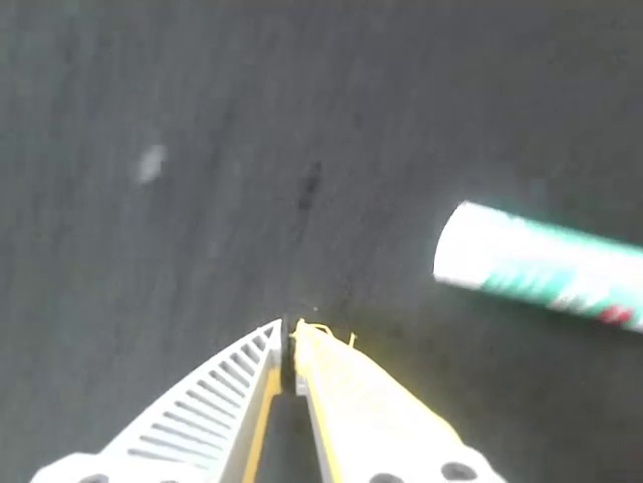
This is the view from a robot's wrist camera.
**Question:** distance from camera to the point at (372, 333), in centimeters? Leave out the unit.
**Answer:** 15.7

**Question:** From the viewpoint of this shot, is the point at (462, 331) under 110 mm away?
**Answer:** No.

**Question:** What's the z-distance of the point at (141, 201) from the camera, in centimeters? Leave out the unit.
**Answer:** 16.4

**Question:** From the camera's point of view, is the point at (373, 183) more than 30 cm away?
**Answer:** No.

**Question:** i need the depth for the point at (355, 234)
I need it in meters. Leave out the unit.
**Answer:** 0.162

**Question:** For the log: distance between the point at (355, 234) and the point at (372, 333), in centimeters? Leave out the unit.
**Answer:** 3.5

